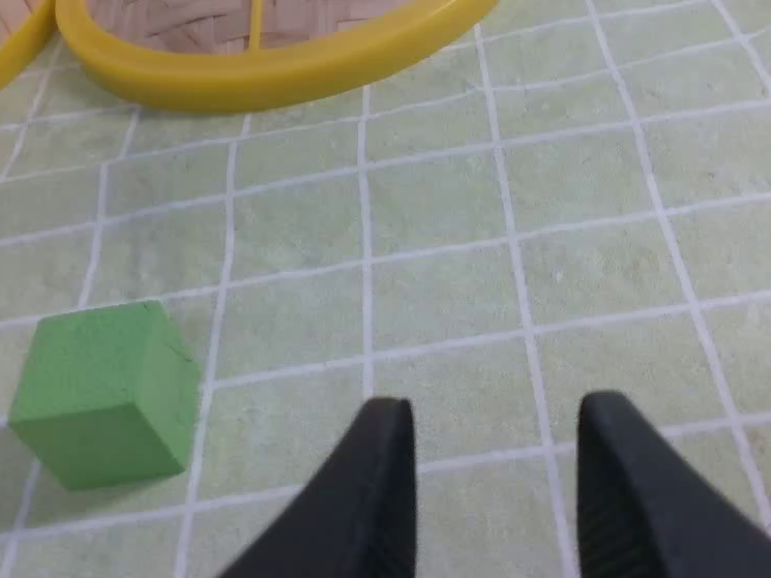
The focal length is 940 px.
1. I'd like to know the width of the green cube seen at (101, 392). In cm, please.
I'd estimate 4.8 cm.
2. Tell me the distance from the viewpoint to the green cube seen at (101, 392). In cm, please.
I'd estimate 21.9 cm.
